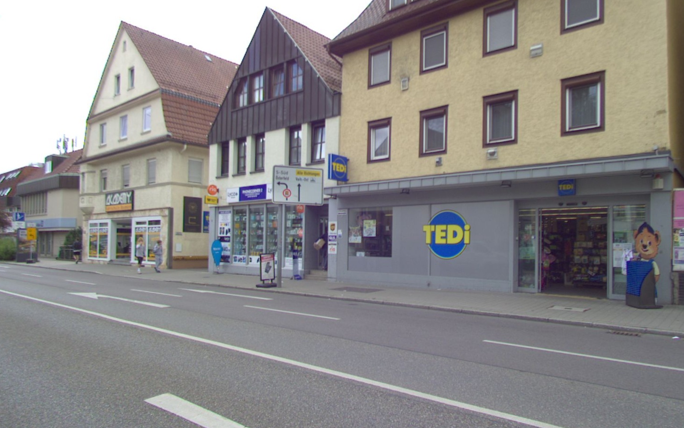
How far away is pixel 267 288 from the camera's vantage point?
51.1 ft

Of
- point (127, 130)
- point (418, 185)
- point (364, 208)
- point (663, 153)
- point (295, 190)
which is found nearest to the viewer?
point (663, 153)

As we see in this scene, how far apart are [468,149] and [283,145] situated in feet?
28.2

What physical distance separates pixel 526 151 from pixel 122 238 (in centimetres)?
3236

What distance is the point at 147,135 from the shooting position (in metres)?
28.4

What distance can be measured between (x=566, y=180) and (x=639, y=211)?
1.82 metres

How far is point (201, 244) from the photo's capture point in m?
27.5

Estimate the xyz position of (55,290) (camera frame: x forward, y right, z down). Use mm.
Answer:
(15031, -9201, 2386)

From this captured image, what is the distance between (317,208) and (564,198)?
32.3 ft

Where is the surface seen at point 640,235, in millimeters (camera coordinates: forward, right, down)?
(10821, 6914, 479)

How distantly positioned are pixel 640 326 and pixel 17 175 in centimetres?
9413

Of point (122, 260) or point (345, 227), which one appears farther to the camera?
point (122, 260)

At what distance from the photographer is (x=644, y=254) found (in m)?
10.7

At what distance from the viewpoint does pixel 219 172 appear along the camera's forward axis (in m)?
23.5

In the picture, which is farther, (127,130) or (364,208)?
(127,130)

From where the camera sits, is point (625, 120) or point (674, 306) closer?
point (674, 306)

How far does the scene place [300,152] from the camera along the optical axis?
2000 centimetres

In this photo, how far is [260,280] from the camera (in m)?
19.3

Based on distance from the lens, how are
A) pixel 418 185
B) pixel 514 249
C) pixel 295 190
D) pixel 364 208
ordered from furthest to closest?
pixel 364 208, pixel 295 190, pixel 418 185, pixel 514 249

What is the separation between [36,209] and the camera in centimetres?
5209

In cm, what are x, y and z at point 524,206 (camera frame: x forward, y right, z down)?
(1341, 523, -21)

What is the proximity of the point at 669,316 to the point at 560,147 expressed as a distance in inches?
198

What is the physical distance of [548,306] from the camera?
11.0 metres
